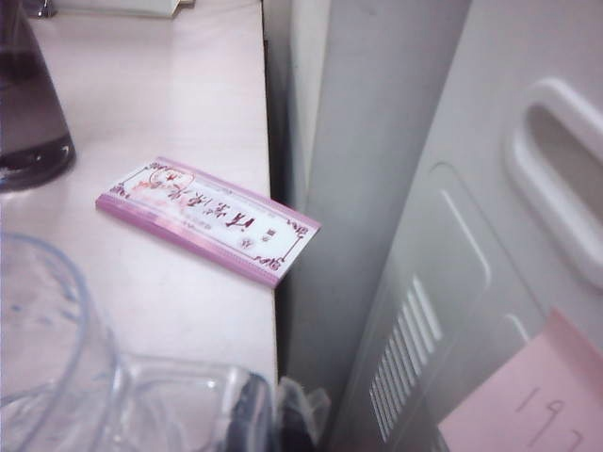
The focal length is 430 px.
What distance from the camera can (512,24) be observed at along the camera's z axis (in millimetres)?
180

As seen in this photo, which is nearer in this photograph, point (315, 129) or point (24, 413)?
point (24, 413)

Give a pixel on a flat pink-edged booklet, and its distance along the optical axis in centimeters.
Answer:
(208, 219), 26.4 centimeters

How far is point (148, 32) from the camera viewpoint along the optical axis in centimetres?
48.3

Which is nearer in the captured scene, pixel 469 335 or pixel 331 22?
pixel 469 335

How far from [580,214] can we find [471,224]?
72 millimetres

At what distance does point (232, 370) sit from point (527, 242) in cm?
13.4

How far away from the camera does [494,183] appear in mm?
197

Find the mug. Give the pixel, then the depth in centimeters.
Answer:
(57, 378), 17.0 centimeters

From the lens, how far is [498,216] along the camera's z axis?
0.194m

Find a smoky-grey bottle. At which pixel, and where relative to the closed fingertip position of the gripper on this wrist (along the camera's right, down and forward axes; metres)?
[28,113], offset (-0.160, -0.107, 0.164)

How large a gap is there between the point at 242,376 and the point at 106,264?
0.115 metres

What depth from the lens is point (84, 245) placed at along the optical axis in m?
0.252

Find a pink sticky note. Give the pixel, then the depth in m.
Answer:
(528,406), 0.161 m

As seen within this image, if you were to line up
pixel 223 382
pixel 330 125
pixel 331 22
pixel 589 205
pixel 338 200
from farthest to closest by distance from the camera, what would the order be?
pixel 338 200
pixel 330 125
pixel 331 22
pixel 223 382
pixel 589 205

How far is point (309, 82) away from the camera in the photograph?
33.5 centimetres

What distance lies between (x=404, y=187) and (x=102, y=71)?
304 millimetres

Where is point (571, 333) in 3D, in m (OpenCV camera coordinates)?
(0.093, 0.038, 0.152)

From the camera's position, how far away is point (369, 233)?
362mm

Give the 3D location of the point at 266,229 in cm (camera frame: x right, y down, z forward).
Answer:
(-2.7, 0.1, 26.6)

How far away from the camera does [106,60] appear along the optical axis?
42.3 centimetres
